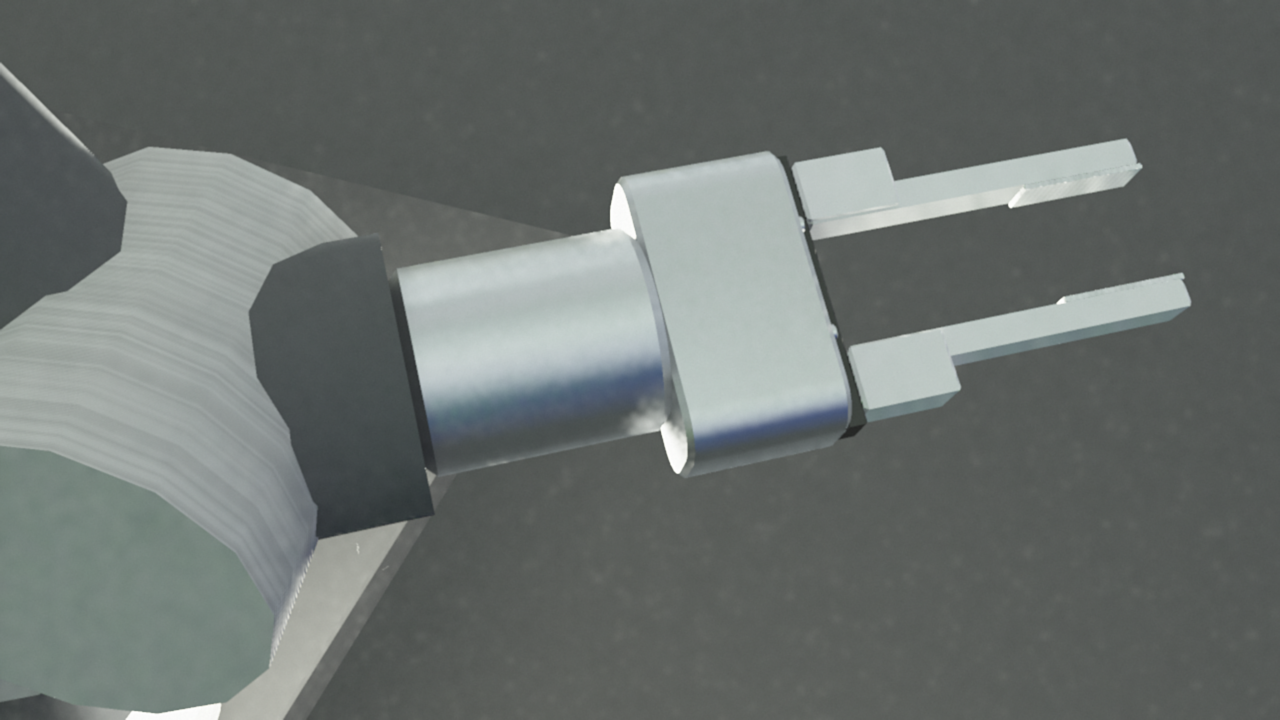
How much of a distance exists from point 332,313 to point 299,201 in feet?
0.16

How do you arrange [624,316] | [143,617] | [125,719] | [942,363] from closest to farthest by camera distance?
[143,617], [624,316], [942,363], [125,719]

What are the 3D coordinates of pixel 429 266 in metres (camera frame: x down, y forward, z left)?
(-0.026, 0.373, 0.058)

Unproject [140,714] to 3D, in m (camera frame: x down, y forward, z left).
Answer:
(0.177, 0.673, 0.250)

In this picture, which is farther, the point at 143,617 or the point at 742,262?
the point at 742,262

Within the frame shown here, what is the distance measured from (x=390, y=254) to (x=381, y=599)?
99.5 cm

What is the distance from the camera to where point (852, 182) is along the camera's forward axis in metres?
0.41

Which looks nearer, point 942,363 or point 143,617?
point 143,617

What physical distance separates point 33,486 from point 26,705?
1.262 feet

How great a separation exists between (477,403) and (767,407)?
0.259 ft

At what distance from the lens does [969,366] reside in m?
2.27

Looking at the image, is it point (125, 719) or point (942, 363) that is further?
point (125, 719)

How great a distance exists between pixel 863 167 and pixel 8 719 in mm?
491

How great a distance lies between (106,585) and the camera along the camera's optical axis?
0.32 m

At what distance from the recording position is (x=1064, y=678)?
1.82 metres

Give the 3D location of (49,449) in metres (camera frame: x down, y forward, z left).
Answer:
(0.019, 0.292, 0.128)

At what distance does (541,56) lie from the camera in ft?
9.75

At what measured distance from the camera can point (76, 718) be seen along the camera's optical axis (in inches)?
25.42

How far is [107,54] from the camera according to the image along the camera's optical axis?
2.93 meters

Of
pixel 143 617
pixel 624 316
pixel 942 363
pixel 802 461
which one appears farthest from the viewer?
pixel 802 461

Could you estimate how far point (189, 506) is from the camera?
0.995ft

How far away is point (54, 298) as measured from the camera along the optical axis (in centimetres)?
32.9

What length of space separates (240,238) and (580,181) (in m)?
2.30
